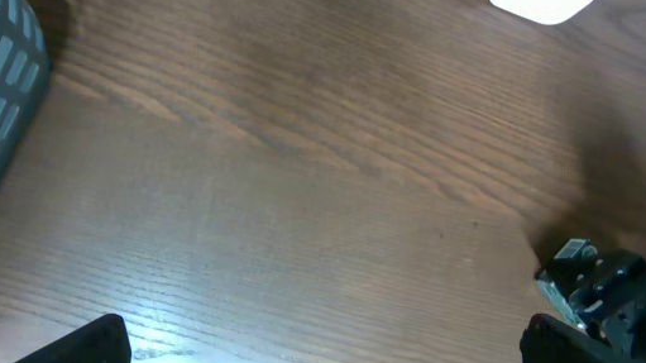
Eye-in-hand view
Question: Tell me which of the surface at (611, 362) and the surface at (68, 53) is more distant from the lens.
Answer: the surface at (68, 53)

Question: Could you figure out which of the surface at (312, 234) and the surface at (561, 343) is farther away?
Answer: the surface at (312, 234)

Question: Is the surface at (450, 153) further back in the scene than the surface at (591, 345)? True or false?
Answer: true

Question: Using depth, how far is the surface at (68, 53) from the surface at (286, 189)? A rough figure will do. Write numbers in words.
Answer: twenty-one centimetres

